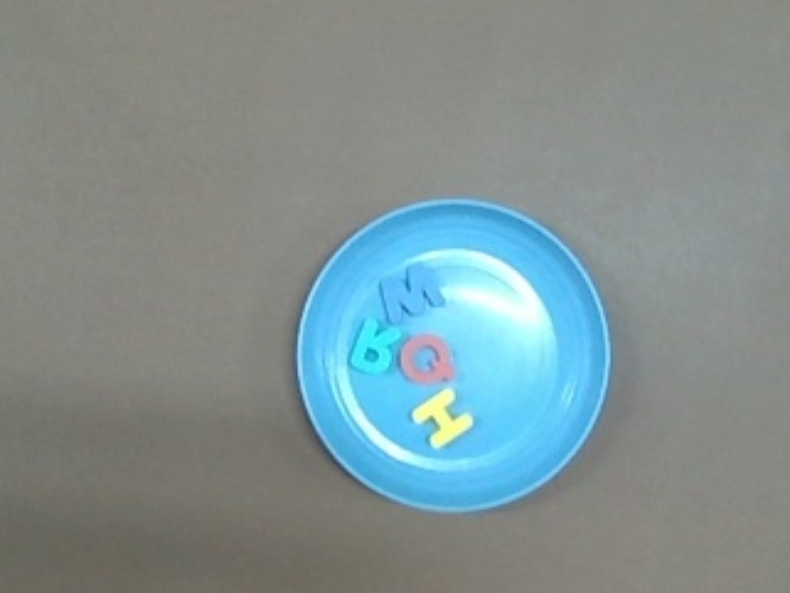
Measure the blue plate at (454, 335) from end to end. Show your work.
Actual span ≈ 19.7 cm
Edge pixels: (454, 200), (454, 510)
Span in the image = 510 - 200 = 310 px
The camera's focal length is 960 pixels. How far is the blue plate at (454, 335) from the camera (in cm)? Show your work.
Depth = focal length · actual span / span in the image = 960 · 19.7 / 310 = 61.0 cm
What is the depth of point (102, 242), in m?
0.623
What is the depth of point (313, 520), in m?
0.643
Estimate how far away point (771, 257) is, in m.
0.613
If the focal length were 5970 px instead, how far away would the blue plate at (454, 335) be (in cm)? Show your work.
Depth = focal length · actual span / span in the image = 5970 · 19.7 / 310 = 379.4 cm
